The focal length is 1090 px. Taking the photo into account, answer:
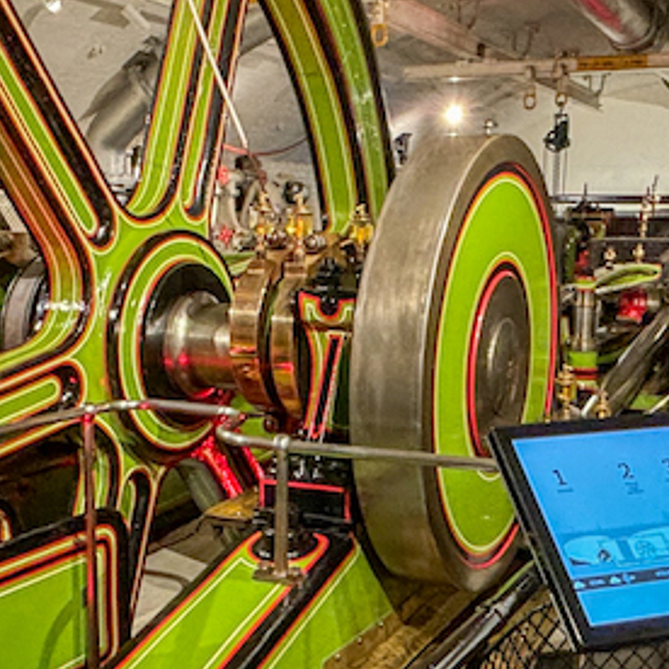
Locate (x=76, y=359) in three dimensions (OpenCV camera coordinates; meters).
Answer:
(-0.59, 0.06, 2.45)

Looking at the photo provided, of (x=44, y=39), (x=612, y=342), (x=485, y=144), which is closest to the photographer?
(x=485, y=144)

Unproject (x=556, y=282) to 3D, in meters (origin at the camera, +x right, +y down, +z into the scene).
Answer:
(0.62, -0.14, 3.25)

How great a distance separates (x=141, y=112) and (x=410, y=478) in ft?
24.5

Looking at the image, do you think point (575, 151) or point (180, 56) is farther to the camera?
point (575, 151)

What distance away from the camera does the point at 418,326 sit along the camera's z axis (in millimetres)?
2343

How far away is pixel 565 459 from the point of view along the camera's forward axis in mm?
1558

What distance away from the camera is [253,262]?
2.63 meters

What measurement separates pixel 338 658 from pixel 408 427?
1.90ft

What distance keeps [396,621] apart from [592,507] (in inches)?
52.5

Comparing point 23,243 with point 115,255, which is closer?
point 115,255

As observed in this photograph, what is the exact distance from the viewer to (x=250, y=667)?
2138 millimetres

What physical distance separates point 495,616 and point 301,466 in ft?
3.75

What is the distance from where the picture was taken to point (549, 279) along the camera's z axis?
3176 mm

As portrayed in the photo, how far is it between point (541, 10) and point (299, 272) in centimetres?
907

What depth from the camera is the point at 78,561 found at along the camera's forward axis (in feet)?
7.33

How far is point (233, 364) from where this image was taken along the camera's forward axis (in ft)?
8.53

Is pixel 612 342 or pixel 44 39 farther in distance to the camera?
pixel 44 39

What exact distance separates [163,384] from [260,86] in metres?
8.43

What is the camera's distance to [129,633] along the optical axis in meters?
2.39

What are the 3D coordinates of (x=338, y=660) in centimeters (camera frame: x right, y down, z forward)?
(1, 75, 248)

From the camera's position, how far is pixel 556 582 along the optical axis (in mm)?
1405

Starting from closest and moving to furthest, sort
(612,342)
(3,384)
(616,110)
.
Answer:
(3,384), (612,342), (616,110)
